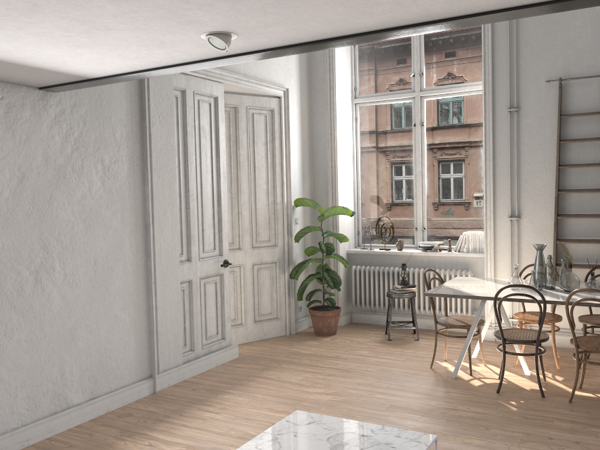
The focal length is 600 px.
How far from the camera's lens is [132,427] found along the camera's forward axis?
4.40m

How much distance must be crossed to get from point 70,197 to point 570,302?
12.8 ft

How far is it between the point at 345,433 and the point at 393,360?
9.45ft

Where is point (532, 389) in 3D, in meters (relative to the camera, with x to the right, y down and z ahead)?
(1.94, 1.37, 5.02)

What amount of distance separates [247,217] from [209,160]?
42.0 inches

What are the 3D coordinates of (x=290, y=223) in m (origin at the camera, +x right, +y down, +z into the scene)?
(-0.12, -0.01, 7.15)

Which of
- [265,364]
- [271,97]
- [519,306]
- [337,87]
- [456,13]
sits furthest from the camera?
[337,87]

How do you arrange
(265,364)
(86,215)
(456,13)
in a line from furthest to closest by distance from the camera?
(265,364) > (86,215) > (456,13)

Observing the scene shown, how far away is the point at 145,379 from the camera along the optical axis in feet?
16.7

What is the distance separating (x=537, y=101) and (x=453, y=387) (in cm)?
316

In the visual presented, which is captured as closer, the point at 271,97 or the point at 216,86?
the point at 216,86

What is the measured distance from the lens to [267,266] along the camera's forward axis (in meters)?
6.99

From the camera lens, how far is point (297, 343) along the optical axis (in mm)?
6737

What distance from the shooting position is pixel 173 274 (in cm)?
542

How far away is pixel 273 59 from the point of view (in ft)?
22.6

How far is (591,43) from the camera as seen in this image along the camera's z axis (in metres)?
6.02

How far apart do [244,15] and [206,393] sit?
3.47 metres

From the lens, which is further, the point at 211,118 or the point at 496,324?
the point at 496,324

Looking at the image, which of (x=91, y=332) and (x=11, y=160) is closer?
(x=11, y=160)

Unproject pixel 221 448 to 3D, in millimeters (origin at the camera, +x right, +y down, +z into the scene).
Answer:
(-520, 1482, 3995)

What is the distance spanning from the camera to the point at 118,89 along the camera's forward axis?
4.83 m

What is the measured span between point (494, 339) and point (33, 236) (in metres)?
4.83

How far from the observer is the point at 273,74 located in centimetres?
688
